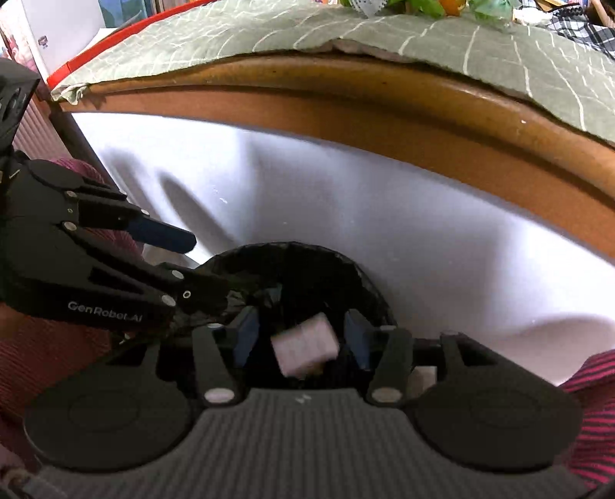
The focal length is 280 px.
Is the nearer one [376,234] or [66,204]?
[66,204]

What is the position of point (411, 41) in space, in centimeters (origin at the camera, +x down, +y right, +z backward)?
(-10.0, 5.3, -10.7)

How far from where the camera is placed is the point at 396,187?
21.8cm

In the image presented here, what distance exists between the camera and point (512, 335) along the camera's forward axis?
0.254 meters

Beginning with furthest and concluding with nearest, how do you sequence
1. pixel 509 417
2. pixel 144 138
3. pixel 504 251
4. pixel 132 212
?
1. pixel 144 138
2. pixel 504 251
3. pixel 132 212
4. pixel 509 417

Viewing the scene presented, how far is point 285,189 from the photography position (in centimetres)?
30.5

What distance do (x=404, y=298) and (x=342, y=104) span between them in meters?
0.250

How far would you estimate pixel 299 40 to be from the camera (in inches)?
5.02

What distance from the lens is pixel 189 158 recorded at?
1.231 feet

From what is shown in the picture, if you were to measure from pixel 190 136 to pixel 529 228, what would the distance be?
372mm

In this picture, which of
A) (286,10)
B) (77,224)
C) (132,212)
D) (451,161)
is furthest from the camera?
(286,10)

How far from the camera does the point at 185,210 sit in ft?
1.809

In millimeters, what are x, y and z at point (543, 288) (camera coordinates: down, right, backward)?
(39, 215, -187)

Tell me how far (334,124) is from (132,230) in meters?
0.153

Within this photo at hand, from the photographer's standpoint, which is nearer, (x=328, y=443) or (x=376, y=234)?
(x=328, y=443)

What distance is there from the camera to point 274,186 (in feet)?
1.022

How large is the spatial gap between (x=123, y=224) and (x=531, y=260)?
310 millimetres

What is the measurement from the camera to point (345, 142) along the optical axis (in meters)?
0.180

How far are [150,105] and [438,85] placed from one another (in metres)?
0.318

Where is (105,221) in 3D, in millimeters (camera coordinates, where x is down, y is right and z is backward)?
(-15, -129, -155)

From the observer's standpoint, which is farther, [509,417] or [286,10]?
[286,10]

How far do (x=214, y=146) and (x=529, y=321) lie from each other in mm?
405

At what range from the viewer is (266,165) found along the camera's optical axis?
292 millimetres
